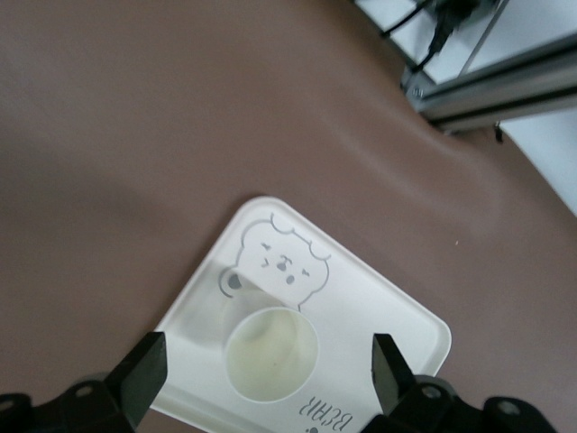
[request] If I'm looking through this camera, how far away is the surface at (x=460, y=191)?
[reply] The surface at (x=460, y=191) sits about 41 cm away.
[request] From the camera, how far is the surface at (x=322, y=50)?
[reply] Close to 34 cm.
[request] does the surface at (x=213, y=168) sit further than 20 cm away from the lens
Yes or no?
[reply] yes
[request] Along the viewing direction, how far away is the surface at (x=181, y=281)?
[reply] Maybe 32 cm.
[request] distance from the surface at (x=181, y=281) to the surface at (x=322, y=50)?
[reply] The distance is about 26 cm.
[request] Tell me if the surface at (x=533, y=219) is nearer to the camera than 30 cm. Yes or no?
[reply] no
